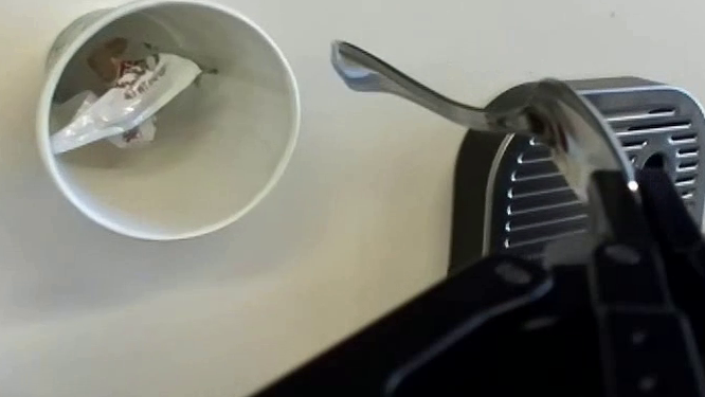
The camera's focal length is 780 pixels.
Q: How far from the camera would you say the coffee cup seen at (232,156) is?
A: Roughly 333 millimeters.
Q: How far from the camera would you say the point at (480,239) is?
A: Roughly 466 millimeters.
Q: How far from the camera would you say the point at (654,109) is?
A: Roughly 495 millimeters.
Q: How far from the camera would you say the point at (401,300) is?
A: Roughly 497 millimeters.
